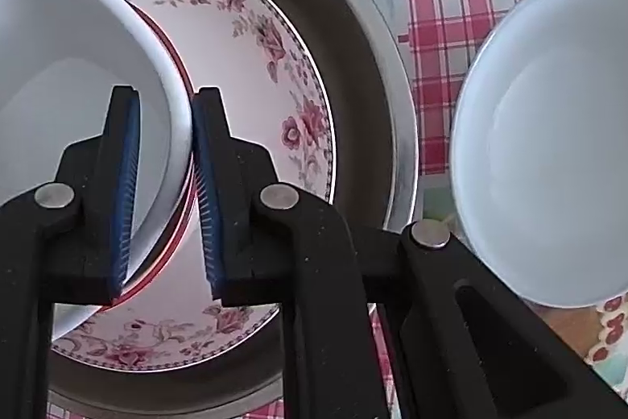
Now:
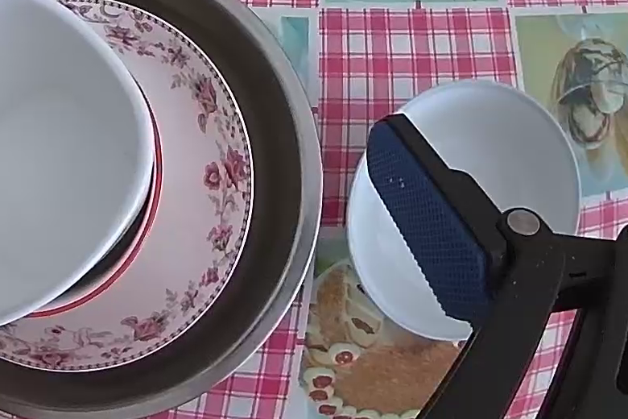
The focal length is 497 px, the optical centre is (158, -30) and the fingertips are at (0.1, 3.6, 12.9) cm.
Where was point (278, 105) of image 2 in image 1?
[355, 38]
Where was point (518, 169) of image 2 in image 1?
out of view
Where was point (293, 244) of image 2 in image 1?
[389, 199]
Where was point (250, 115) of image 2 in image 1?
[323, 55]
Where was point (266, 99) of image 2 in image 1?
[340, 33]
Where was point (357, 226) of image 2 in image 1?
[462, 171]
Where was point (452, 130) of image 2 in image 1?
[562, 39]
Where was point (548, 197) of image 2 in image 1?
out of view
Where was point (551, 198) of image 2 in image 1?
out of view
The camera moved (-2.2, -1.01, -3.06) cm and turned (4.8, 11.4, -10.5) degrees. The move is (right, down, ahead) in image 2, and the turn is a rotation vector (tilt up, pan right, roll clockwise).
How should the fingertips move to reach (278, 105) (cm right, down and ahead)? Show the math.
Match in image 1: (355, 38)
Lens distortion: noticeable, but triangulation still works here
Without the rotation = (355, 38) rotated by (-4.8, -11.4, 10.5) degrees = (232, 101)
Shift in x = 232 − 278 = -46 px
Pixels from centre = 232 − 158 = 74 px
Depth = (focal length × move right − pixels from centre × move ahead) ÷ shift = (497 × (-2.2) − 74 × (-3.06)) ÷ (-46) = (-1093.4 − (-226.44)) ÷ (-46) = -866.96 ÷ (-46) = 18.8 cm
Right of the camera ≈ 4.8 cm
Down from the camera ≈ 5.3 cm
From the fingertips = (right, down, depth) − fingertips = (4.8, 5.3, 18.8) − (0.1, 3.6, 12.9) = (4.7, 1.7, 5.9) cm
Between the fingers? no
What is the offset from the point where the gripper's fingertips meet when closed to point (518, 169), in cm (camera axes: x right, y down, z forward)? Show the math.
Match in image 1: out of view, so can't triangulate
Depth ≈ 17.2 cm
Right of the camera ≈ 16.8 cm
Down from the camera ≈ 9.3 cm
From the fingertips = (right, down, depth) − fingertips = (16.8, 9.3, 17.2) − (0.1, 3.6, 12.9) = (16.7, 5.7, 4.3) cm
Between the fingers? no
